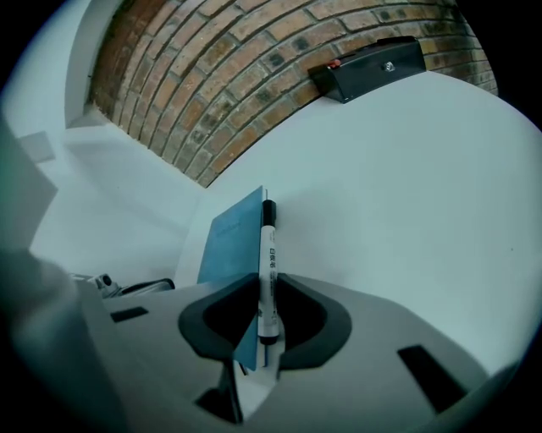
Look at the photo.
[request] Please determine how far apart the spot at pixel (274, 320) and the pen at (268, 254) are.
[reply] roughly 6.4 centimetres
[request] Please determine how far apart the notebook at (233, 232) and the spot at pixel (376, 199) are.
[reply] roughly 16.7 centimetres
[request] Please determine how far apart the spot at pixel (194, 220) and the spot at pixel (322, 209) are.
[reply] roughly 43.8 centimetres
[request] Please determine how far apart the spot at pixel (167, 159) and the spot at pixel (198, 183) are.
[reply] roughly 16.4 centimetres
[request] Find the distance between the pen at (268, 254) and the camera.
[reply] roughly 12.8 centimetres
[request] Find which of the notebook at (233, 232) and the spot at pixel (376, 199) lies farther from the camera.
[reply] the notebook at (233, 232)
